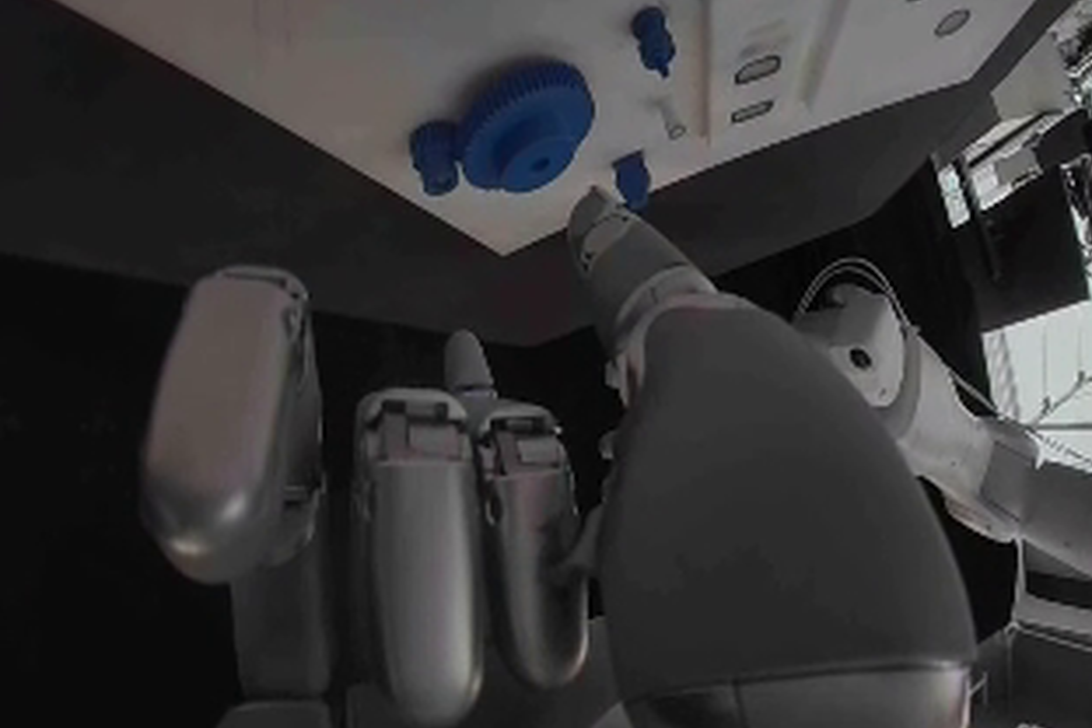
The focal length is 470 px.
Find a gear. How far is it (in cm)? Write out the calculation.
Location: (526, 120)
Edges: (472, 182), (578, 75)
Span in pixels = sqrt((578 - 472)**2 + (182 - 75)**2) = 151 px
Real span ~ 6.0 cm
Depth = focal length * real span / span in pixels = 470 * 6.0 / 151 = 18.7 cm
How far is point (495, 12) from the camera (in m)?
0.142
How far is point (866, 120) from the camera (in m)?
0.309
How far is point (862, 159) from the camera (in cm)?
39.1
